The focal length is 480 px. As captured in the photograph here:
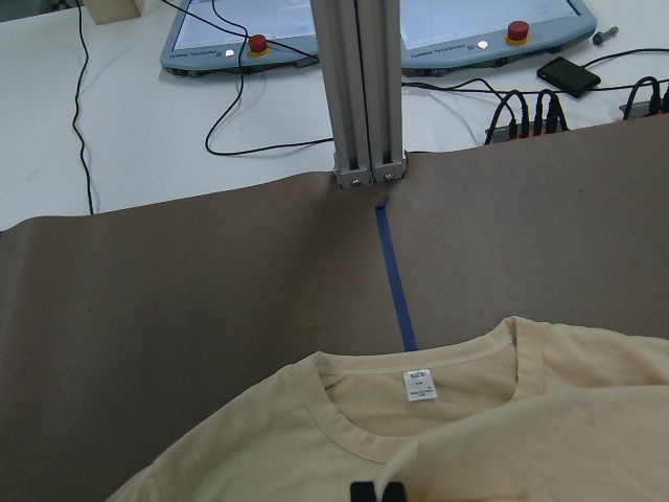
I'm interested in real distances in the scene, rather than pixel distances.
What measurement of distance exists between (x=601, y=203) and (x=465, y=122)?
0.889 ft

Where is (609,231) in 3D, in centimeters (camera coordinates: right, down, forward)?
(23.8, -1.5, 42.0)

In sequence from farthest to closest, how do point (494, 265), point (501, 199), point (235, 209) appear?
point (235, 209) → point (501, 199) → point (494, 265)

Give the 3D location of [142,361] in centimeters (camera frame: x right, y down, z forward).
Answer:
(-16.2, 9.4, 40.6)

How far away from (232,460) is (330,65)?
1.002 feet

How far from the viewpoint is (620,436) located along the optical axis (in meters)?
0.318

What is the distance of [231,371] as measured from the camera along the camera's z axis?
0.392 metres

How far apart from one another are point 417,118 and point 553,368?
426mm

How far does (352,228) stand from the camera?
457mm

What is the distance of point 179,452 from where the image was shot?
35.8 cm

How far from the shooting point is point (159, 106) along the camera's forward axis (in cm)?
77.2

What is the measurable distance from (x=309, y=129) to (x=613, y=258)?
1.441 ft

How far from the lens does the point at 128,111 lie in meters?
0.774

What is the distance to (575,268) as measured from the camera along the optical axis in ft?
1.328

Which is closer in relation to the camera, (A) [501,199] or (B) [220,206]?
(A) [501,199]

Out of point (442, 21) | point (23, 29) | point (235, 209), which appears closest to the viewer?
point (235, 209)

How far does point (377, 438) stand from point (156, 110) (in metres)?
0.634

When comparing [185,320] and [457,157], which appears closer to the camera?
[185,320]

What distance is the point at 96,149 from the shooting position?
0.732m

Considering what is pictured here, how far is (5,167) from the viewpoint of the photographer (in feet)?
2.407

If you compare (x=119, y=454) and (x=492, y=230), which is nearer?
(x=119, y=454)

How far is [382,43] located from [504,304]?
0.746 ft

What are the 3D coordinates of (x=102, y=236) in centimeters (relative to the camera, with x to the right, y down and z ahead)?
(-23.6, -1.3, 49.0)
